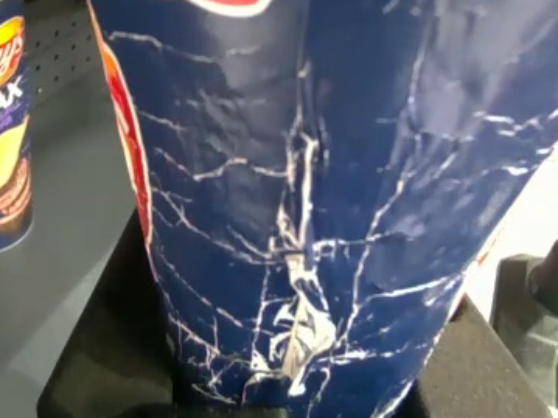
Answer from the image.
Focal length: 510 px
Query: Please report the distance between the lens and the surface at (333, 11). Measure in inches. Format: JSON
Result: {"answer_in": 1.6}
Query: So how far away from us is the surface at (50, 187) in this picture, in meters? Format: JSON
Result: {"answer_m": 0.404}
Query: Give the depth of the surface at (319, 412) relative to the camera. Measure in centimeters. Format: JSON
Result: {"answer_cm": 7.3}
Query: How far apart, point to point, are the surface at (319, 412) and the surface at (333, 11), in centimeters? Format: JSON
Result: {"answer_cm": 5.5}
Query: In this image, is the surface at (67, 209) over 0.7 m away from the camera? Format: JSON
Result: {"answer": false}
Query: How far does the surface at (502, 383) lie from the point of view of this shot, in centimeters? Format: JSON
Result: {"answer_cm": 7.9}
